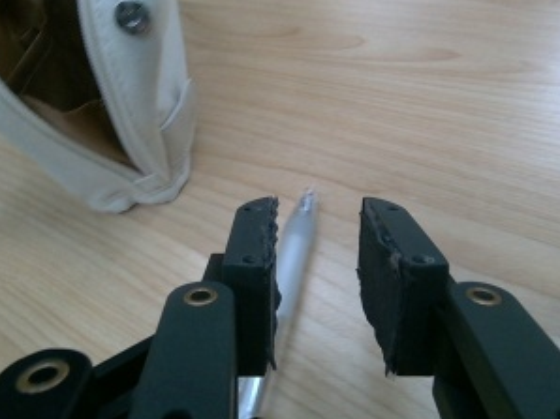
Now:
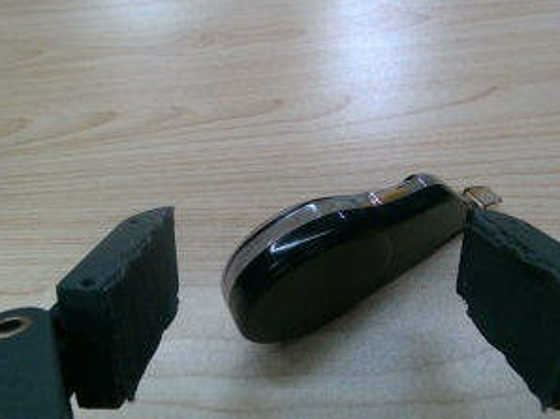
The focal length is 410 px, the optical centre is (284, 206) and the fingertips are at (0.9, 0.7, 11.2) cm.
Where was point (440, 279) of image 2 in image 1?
out of view
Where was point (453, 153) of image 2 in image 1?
out of view
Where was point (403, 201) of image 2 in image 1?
out of view
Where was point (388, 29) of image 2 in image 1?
out of view
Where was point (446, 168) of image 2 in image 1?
out of view
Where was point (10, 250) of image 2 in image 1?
[346, 149]
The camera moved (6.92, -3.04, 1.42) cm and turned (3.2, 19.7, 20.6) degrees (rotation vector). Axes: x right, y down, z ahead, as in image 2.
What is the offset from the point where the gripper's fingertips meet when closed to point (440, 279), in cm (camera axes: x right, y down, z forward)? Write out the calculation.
Same point in image 1: out of view, so can't triangulate
Depth ≈ 13.7 cm
Right of the camera = (x - centre x) · depth / focal length = (440 - 284) · 13.7 / 410 = 5.2 cm
Down from the camera = (y - centre y) · depth / focal length = (279 - 206) · 13.7 / 410 = 2.4 cm
Offset = (right, down, depth) - fingertips = (5.2, 2.4, 13.7) - (0.9, 0.7, 11.2) = (4.3, 1.7, 2.5) cm
If I closed now, would that point be between the fingertips? no
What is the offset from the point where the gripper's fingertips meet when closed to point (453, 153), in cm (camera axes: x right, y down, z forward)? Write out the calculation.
Same point in image 1: out of view, so can't triangulate
Depth ≈ 16.7 cm
Right of the camera = (x - centre x) · depth / focal length = (453 - 284) · 16.7 / 410 = 6.9 cm
Down from the camera = (y - centre y) · depth / focal length = (153 - 206) · 16.7 / 410 = -2.2 cm
Offset = (right, down, depth) - fingertips = (6.9, -2.2, 16.7) - (0.9, 0.7, 11.2) = (6.0, -2.9, 5.5) cm
If I closed now, would that point be between the fingertips? no
